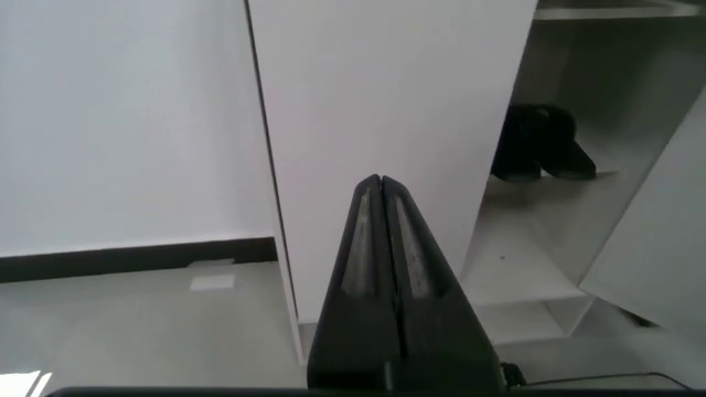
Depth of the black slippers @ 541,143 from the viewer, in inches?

~19.7 in

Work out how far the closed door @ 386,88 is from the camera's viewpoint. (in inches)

~12.9 in

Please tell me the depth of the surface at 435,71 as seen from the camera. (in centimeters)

~32.3 cm

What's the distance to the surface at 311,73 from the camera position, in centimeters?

~31.2 cm

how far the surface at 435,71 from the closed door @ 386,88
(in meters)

~0.046 m

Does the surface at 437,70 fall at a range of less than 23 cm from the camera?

No

